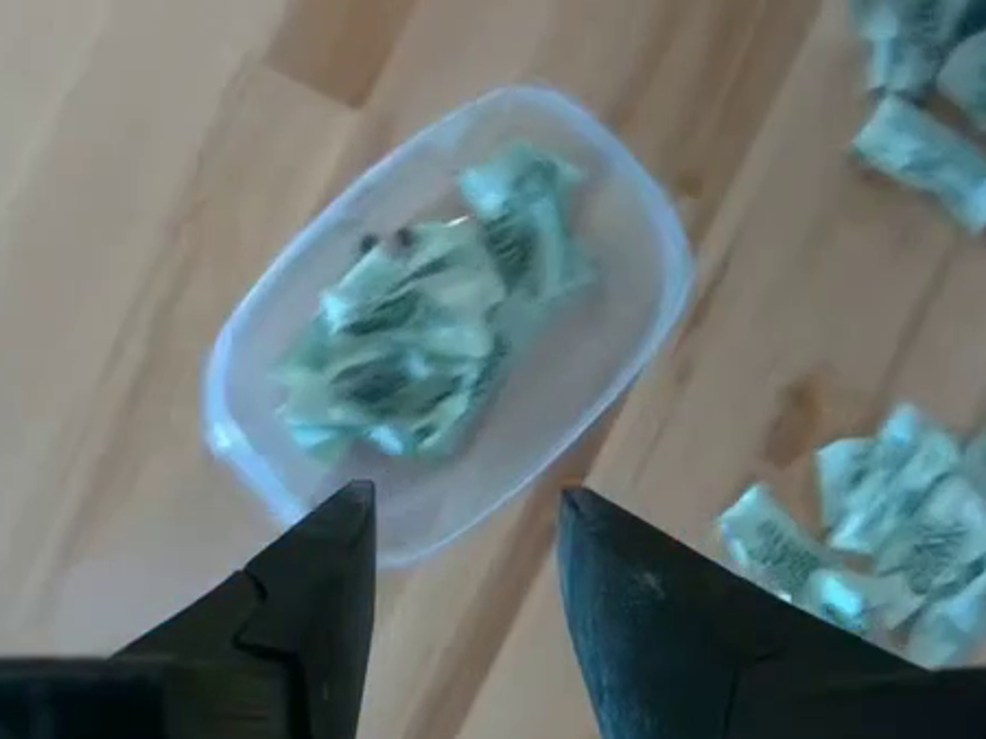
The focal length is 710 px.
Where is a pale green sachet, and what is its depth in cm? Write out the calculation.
Position in the image: (910, 145)
Endpoints: (923, 188), (957, 135)
Size in the image = √((957 - 923)² + (188 - 135)²) = 63 px
True size ≈ 2.3 cm
Distance from the camera = focal length × true size / size in the image = 710 × 2.3 / 63 = 25.9 cm
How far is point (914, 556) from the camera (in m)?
0.268
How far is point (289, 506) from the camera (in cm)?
25.1
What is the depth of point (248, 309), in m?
0.246
